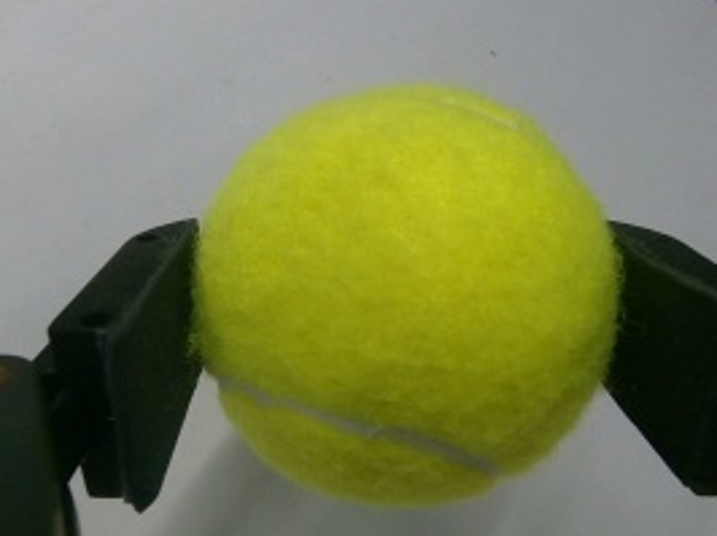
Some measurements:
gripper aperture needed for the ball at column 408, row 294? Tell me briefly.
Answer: It's about 69 millimetres across.
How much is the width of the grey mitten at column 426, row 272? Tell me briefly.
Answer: This image doesn't seem to have a grey mitten in it.
